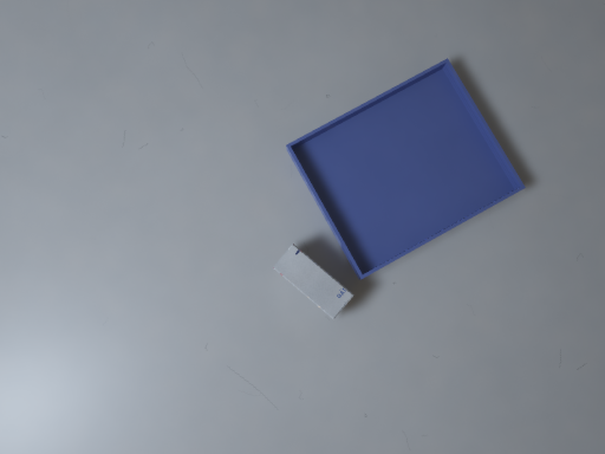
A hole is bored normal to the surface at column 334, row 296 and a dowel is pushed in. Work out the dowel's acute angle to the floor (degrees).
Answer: 90
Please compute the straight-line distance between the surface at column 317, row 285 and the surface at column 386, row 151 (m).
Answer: 0.108
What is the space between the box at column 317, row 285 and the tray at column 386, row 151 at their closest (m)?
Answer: 0.012
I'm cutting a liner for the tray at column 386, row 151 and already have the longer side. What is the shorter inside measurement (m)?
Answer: 0.099
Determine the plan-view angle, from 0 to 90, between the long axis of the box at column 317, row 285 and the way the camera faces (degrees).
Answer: 51
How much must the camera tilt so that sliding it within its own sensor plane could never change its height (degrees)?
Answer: 6
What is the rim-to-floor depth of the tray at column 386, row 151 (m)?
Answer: 0.012
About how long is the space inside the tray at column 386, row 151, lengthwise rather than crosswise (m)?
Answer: 0.122
